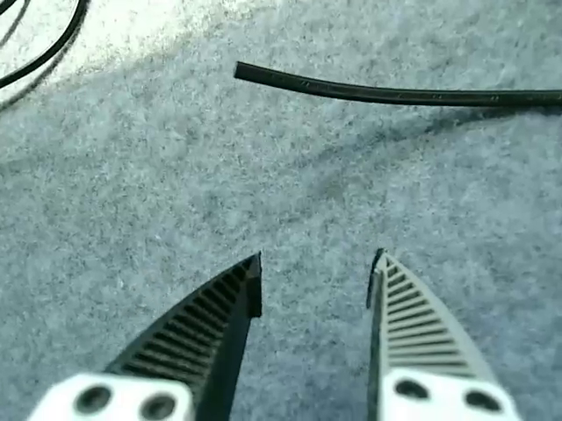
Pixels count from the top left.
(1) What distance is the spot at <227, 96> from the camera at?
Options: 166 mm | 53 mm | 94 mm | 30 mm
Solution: 166 mm
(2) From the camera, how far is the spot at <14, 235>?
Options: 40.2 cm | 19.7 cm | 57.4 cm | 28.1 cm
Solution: 19.7 cm
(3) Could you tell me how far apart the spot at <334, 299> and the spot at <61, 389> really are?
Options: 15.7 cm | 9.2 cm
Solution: 9.2 cm
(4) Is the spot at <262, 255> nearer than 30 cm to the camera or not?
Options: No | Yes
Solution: Yes
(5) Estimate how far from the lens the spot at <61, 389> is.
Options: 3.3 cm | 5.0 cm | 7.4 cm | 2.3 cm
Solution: 7.4 cm
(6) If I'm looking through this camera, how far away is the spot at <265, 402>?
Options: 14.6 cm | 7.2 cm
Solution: 14.6 cm
